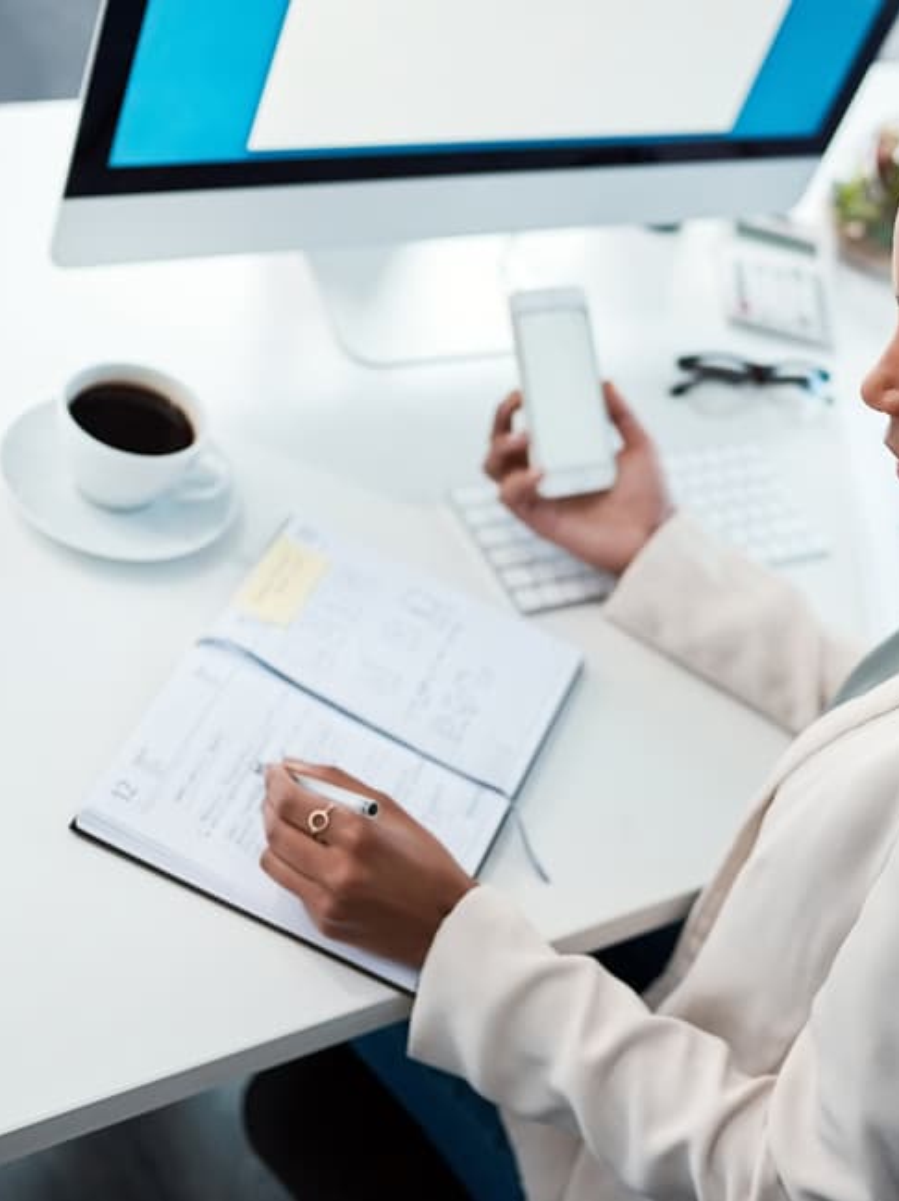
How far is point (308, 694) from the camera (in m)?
0.885
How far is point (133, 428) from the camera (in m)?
0.942
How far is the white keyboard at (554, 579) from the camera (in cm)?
110.9
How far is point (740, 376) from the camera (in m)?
1.238
